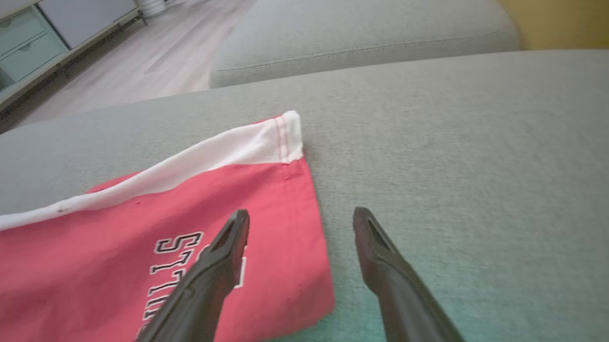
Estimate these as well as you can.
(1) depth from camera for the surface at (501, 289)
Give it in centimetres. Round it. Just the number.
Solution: 12
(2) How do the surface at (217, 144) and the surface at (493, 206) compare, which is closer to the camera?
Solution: surface at (493, 206)
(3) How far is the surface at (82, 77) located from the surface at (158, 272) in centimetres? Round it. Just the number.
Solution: 246
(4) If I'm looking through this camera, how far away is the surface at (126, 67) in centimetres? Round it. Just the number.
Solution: 180
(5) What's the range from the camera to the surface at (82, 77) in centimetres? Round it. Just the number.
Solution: 189
